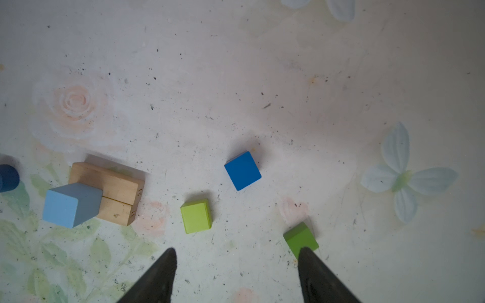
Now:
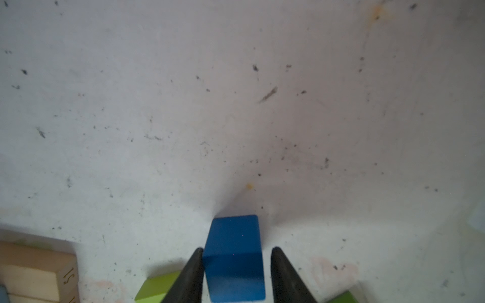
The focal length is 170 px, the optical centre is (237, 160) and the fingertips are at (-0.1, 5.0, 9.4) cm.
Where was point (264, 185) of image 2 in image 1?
[261, 150]
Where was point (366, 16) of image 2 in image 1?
[308, 81]
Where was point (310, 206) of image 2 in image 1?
[283, 164]
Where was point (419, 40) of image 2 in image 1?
[329, 93]
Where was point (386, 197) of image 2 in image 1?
[320, 164]
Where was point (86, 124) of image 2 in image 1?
[177, 106]
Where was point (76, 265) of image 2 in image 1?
[143, 188]
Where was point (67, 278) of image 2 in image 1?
[139, 193]
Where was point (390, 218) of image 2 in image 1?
[323, 176]
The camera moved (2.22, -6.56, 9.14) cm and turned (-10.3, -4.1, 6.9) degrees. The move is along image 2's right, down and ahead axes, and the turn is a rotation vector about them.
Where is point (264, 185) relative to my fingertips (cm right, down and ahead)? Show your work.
Same point in image 1: (261, 150)
Lens distortion: small
Without the rotation = (261, 150) rotated by (10.3, 4.1, -6.9) degrees = (271, 115)
Parallax in y = 115 − 185 = -70 px
Pixels from centre = 115 − 160 = -45 px
Depth = (focal length × move down − pixels from centre × move ahead) / parallax = (170 × (-6.56) − (-45) × 9.14) / (-70) = (-1115.2 − (-411.3)) / (-70) = -703.9 / (-70) = 10.1 cm
Right of the camera = (x − centre x) × depth / focal length = (264 − 237) × 10.1 / 170 = 1.6 cm
Down from the camera = (y − centre y) × depth / focal length = (185 − 160) × 10.1 / 170 = 1.5 cm
From the fingertips = (right, down, depth) − fingertips = (1.6, 1.5, 10.1) − (-0.1, 5.0, 9.4) = (1.7, -3.5, 0.7) cm
Between the fingers? no
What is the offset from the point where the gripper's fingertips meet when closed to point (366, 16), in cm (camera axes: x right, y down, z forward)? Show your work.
Same point in image 1: (308, 81)
Lens distortion: small
Without the rotation = (308, 81) rotated by (10.3, 4.1, -6.9) degrees = (318, 26)
Parallax in x = 318 − 366 = -48 px
Pixels from centre = 318 − 237 = 81 px
Depth = (focal length × move right − pixels from centre × move ahead) / parallax = (170 × 2.22 − 81 × 9.14) / (-48) = (377.4 − 740.34) / (-48) = -362.94 / (-48) = 7.6 cm
Right of the camera ≈ 5.7 cm
Down from the camera ≈ -6.0 cm
From the fingertips = (right, down, depth) − fingertips = (5.7, -6.0, 7.6) − (-0.1, 5.0, 9.4) = (5.8, -11.0, -1.8) cm
Between the fingers? no
